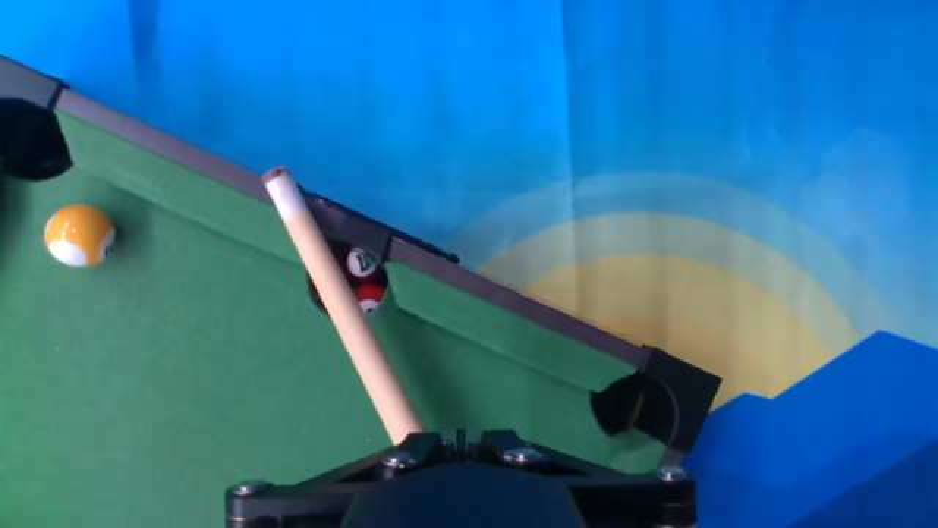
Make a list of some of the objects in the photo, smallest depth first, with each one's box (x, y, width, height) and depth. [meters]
yellow striped billiard ball: [44, 205, 72, 63]; 0.267 m
red billiard ball: [346, 246, 34, 36]; 0.322 m
red billiard ball: [355, 283, 30, 31]; 0.324 m

